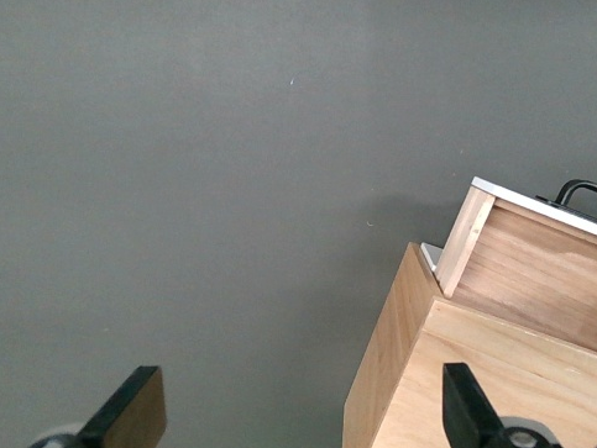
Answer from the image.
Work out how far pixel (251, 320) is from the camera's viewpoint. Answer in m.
Around 0.669 metres.
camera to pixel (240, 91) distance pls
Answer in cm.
Around 60.1 centimetres.
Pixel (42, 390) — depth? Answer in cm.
Around 73.2 centimetres.
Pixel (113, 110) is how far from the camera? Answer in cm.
Around 62.5 centimetres.
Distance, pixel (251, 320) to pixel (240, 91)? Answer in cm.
Around 30.5 centimetres.
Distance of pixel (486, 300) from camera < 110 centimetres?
Yes.
